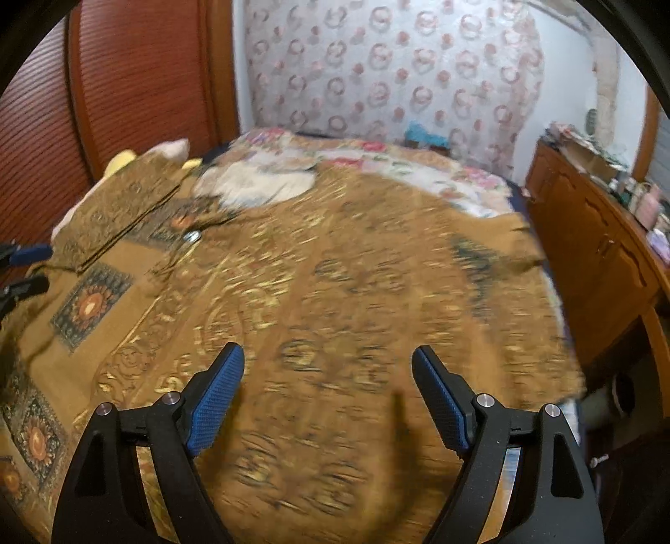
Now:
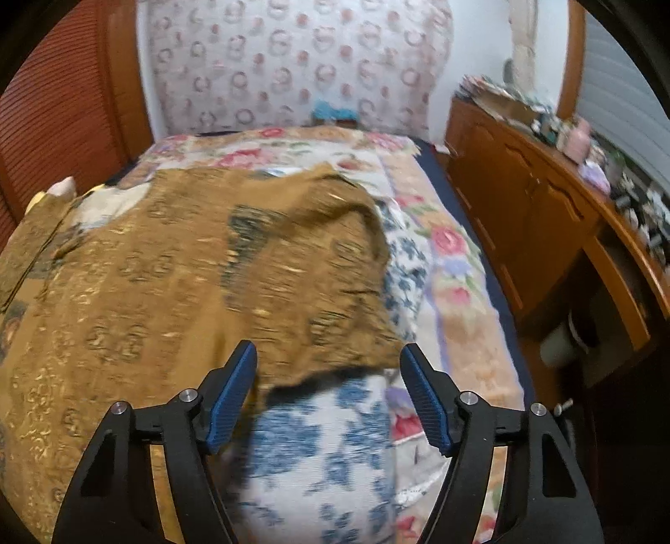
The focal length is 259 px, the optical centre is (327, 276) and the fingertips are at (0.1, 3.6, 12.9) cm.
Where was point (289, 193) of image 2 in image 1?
[502, 237]
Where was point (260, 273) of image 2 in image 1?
[500, 312]
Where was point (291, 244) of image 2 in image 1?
[508, 287]
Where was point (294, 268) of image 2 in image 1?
[520, 311]
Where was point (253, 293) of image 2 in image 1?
[502, 330]
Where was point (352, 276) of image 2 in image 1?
[554, 325]
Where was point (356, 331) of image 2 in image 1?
[568, 371]
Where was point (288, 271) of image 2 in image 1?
[516, 313]
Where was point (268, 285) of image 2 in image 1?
[509, 324]
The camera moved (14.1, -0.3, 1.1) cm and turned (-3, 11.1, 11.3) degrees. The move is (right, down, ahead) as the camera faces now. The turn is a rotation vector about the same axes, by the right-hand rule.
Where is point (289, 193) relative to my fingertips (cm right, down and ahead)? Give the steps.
In image 1: (502, 237)
Lens distortion: too large to triangulate
Estimated depth ≈ 20.8 cm
Right of the camera ≈ -3.2 cm
Down from the camera ≈ -7.0 cm
Offset = (right, down, depth) - fingertips = (-3.2, -7.0, 20.8) - (0.1, 3.6, 12.9) = (-3.3, -10.6, 7.9) cm
Between the fingers? no
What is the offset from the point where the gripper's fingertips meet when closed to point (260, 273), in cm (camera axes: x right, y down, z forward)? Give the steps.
In image 1: (500, 312)
Lens distortion: too large to triangulate
Estimated depth ≈ 16.9 cm
Right of the camera = (x - centre x) * depth / focal length = (260 - 327) * 16.9 / 259 = -4.4 cm
Down from the camera = (y - centre y) * depth / focal length = (273 - 276) * 16.9 / 259 = -0.2 cm
Offset = (right, down, depth) - fingertips = (-4.4, -0.2, 16.9) - (0.1, 3.6, 12.9) = (-4.5, -3.8, 4.0) cm
Between the fingers? no
